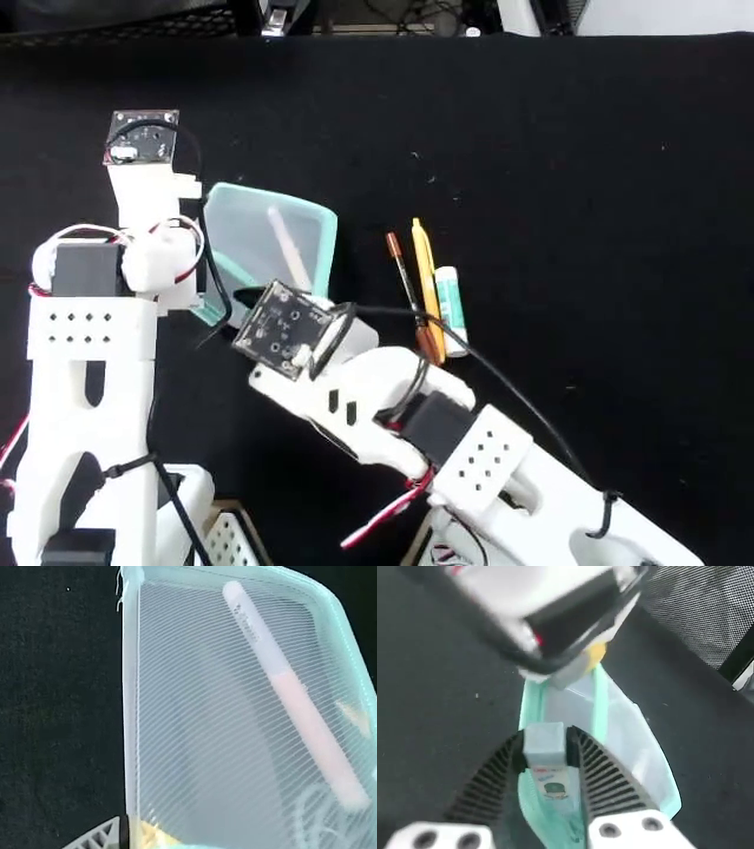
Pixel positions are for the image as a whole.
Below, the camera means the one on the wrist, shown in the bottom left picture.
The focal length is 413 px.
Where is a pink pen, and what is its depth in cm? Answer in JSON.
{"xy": [302, 716], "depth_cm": 18.0}
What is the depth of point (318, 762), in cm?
17.3
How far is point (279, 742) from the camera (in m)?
0.176
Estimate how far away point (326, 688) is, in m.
0.195
